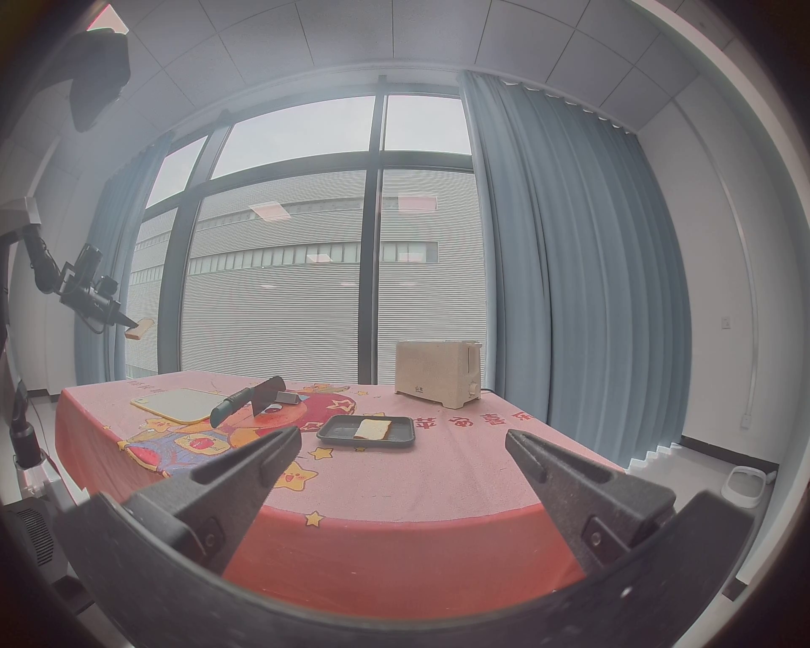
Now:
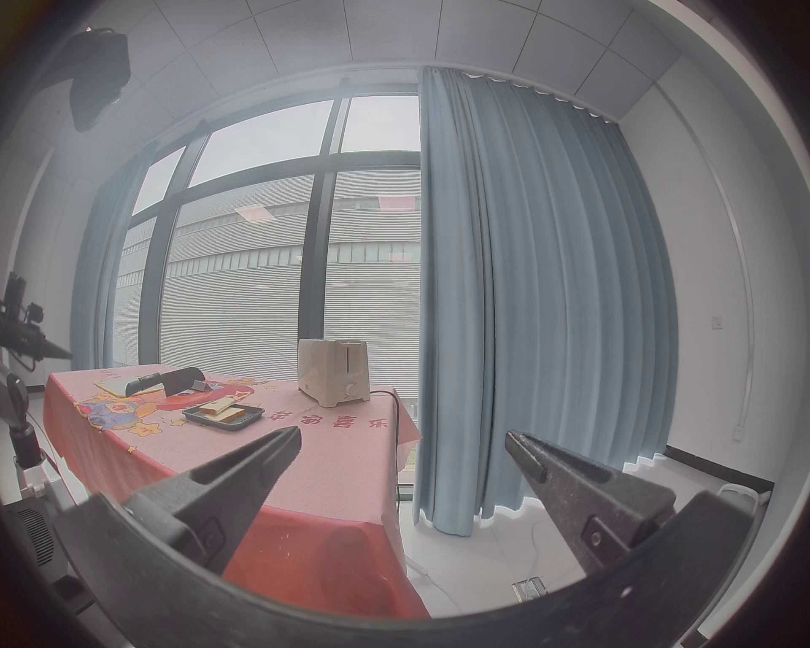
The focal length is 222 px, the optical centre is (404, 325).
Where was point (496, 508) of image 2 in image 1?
hidden
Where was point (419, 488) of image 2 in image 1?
hidden
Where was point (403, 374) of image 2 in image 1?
hidden
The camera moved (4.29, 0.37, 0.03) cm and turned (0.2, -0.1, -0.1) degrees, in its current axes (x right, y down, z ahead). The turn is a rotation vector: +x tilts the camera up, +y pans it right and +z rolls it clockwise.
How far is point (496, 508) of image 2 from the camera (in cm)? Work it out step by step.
In image 1: hidden, so can't triangulate
Depth by eye ≈ 44.5 cm
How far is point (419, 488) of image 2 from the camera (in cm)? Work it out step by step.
In image 1: hidden, so can't triangulate
Depth by eye ≈ 44.5 cm
